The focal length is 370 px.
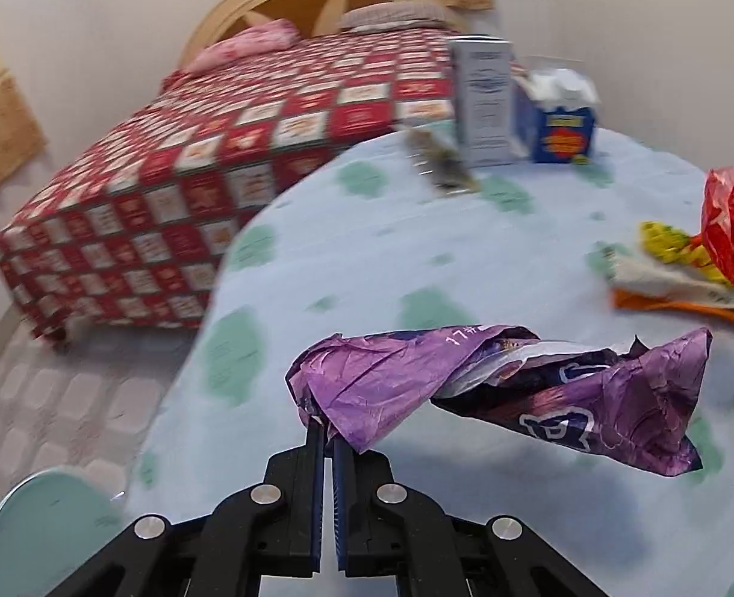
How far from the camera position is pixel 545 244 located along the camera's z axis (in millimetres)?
254

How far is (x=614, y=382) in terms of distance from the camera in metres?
0.088

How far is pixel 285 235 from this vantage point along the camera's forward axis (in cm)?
28.8

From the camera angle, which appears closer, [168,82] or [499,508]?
[499,508]

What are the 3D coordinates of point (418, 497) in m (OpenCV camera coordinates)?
(0.012, 0.043, 0.073)

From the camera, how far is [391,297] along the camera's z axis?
0.231 m

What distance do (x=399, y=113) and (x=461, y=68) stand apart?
0.778 feet

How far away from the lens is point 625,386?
86 millimetres

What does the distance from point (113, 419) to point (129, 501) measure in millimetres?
1000

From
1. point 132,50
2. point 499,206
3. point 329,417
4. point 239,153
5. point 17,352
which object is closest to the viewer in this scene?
point 329,417

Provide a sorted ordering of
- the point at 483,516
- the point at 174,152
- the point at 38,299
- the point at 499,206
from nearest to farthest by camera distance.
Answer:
the point at 483,516 → the point at 499,206 → the point at 174,152 → the point at 38,299

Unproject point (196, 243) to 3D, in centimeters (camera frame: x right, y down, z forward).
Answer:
(-34.4, -11.8, 69.8)

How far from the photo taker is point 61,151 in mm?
1629

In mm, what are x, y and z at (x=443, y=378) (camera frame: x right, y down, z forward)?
(22, 22, 103)

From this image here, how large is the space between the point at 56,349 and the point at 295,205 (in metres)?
1.442

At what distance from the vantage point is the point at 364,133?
508 millimetres

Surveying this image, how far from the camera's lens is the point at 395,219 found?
11.37 inches

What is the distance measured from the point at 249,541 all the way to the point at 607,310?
23.4 cm

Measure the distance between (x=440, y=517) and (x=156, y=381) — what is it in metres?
1.141

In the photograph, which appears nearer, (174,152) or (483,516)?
(483,516)

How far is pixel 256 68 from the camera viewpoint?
1.299 meters

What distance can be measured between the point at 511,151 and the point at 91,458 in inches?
48.49

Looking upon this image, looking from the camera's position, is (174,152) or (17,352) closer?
(174,152)
